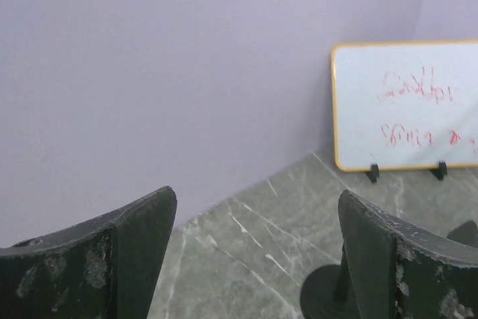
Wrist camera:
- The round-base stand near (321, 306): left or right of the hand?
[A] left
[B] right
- [B] right
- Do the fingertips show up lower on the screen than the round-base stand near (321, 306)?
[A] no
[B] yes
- [A] no
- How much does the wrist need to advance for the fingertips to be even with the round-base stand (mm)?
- 16 millimetres
